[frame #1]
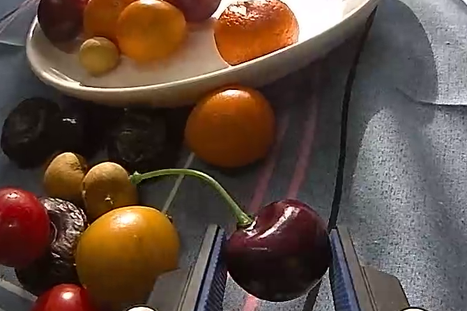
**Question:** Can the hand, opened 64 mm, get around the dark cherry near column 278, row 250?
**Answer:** Yes.

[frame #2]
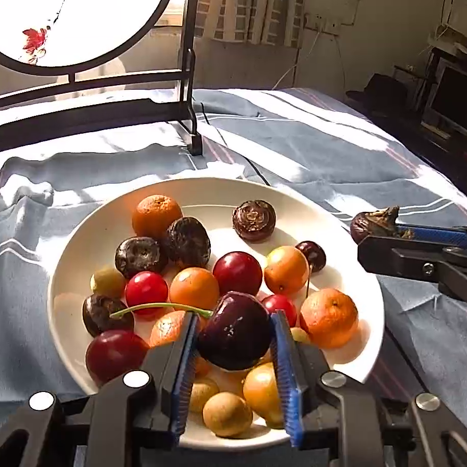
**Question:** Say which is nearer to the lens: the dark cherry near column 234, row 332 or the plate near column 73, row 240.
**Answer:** The dark cherry.

